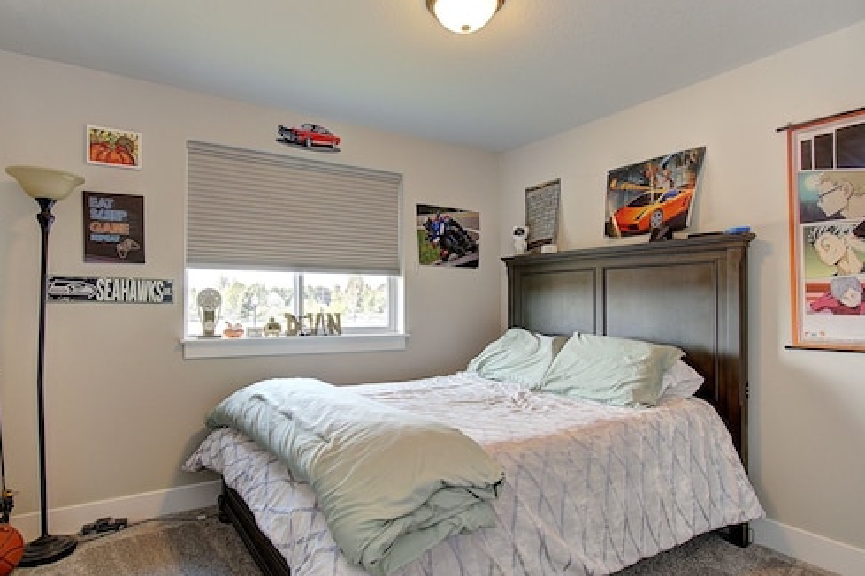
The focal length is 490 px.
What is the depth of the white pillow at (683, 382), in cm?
259.2
